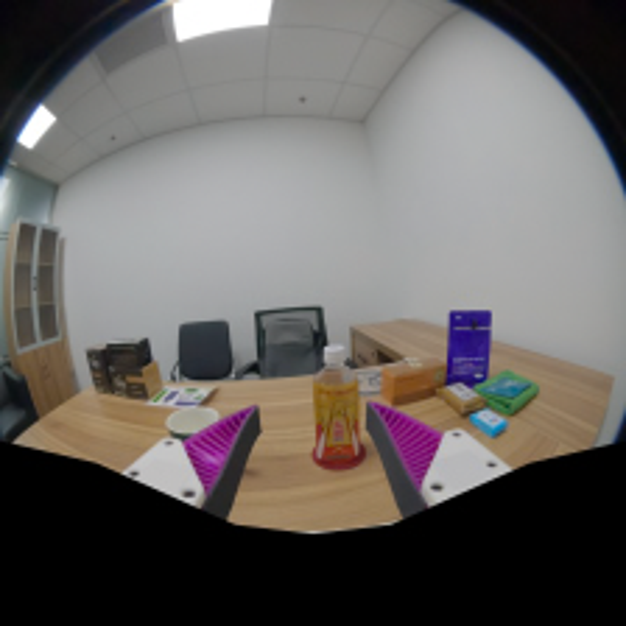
Question: the depth at the point at (451, 157)?
Answer: 3.0 feet

Question: Compare the depth of the point at (213, 132) and the purple box at (470, 345). Which is farther?
Answer: the point at (213, 132)

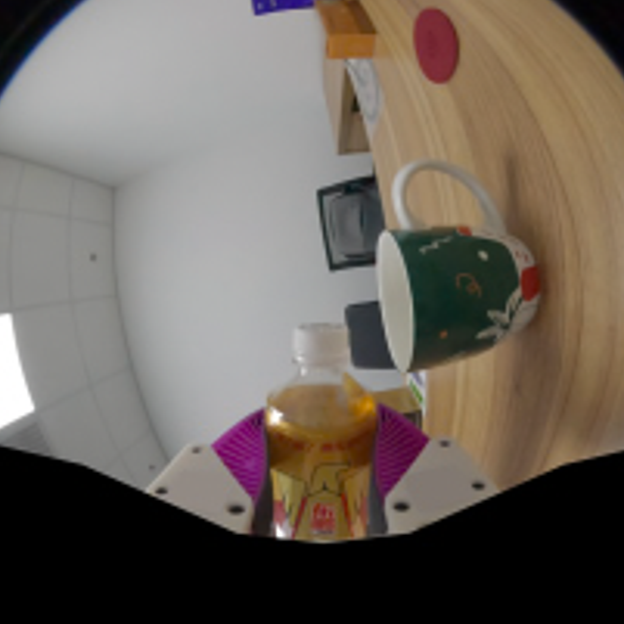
Question: the depth at the green mug at (454, 277)?
Answer: 0.4 feet

Question: Compare the depth of the point at (408, 501) and the point at (293, 290). Which is farther?
Answer: the point at (293, 290)

